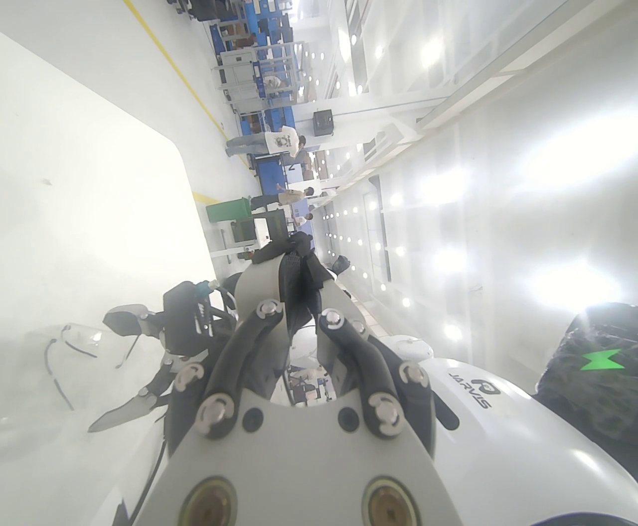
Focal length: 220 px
**What's the depth to point x=81, y=12? Measure in feet. Digits only.**
4

**Which is nearer to the camera, would you say: point x=309, y=106 or point x=121, y=17?**
point x=121, y=17

**Depth estimate for point x=505, y=158, please. Measure in feet. Digits only.**
10

**What's the depth of point x=271, y=91 in this frame? Measure in feet. Digits only.**
14

